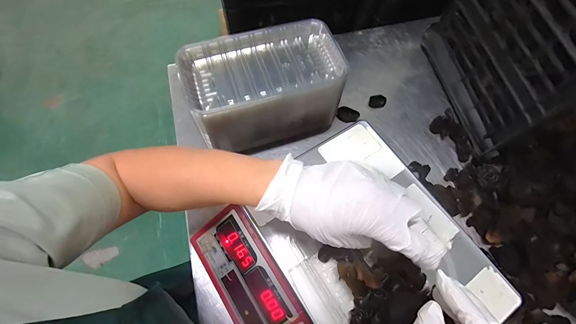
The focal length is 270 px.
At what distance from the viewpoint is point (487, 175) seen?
0.465 metres

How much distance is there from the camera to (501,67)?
0.444m

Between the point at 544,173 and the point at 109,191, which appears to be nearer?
the point at 109,191

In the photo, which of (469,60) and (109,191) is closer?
(109,191)

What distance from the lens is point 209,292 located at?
409mm

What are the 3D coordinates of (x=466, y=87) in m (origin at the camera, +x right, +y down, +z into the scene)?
(0.336, -0.141, 0.514)

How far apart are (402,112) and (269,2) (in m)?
0.378

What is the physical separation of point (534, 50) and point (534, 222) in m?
0.262

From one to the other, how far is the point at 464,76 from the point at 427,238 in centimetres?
35.0

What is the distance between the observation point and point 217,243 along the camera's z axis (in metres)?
0.382

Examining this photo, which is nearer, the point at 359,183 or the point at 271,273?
the point at 359,183

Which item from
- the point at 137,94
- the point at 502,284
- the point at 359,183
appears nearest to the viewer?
the point at 359,183

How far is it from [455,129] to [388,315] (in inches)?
15.64

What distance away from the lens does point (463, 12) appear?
0.492 meters

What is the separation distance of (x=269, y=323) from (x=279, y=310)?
0.021 metres

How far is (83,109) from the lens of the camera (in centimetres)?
146.4

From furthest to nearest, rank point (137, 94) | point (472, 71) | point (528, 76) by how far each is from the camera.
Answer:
point (137, 94), point (472, 71), point (528, 76)

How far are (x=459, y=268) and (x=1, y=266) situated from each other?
1.415 feet

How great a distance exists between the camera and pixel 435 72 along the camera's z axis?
1.913 feet

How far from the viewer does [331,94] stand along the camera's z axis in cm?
44.0

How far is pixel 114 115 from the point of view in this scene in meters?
1.446

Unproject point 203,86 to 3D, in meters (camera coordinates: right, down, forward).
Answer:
(-0.127, -0.113, 0.407)

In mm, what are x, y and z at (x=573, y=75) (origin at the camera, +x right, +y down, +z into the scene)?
(363, -110, 348)
